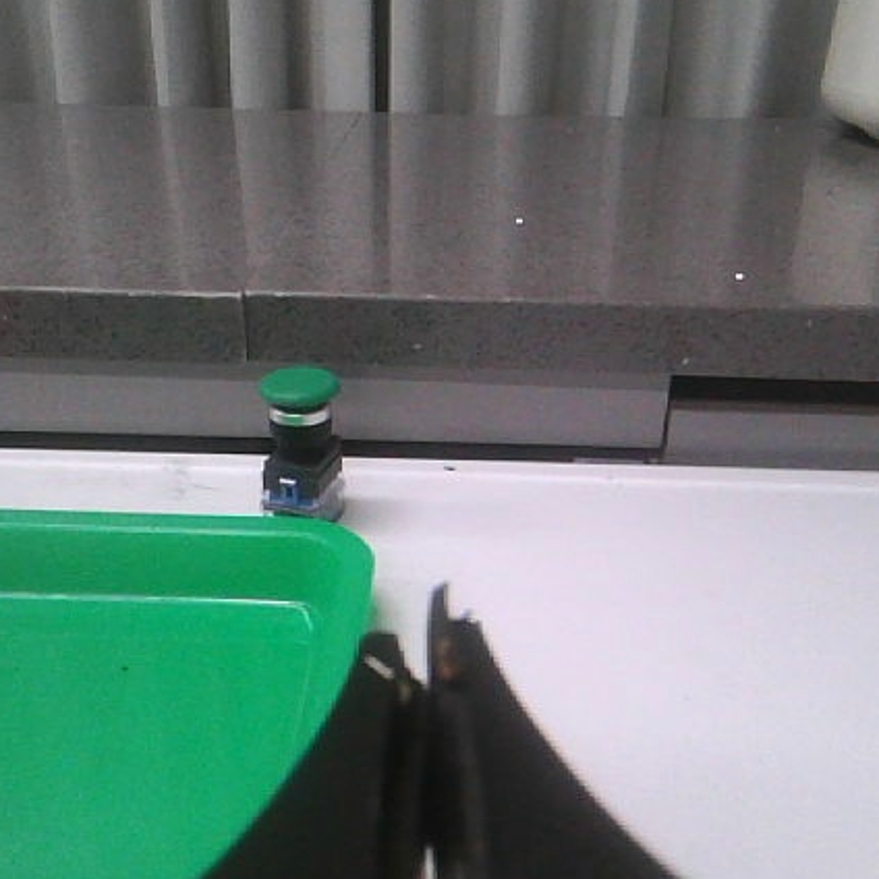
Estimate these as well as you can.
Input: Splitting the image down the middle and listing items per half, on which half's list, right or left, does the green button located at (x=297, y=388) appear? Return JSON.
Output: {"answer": "left"}
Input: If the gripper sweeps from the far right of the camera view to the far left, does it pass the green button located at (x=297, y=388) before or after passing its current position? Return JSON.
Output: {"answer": "after"}
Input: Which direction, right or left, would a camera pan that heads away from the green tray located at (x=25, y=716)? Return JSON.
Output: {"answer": "right"}
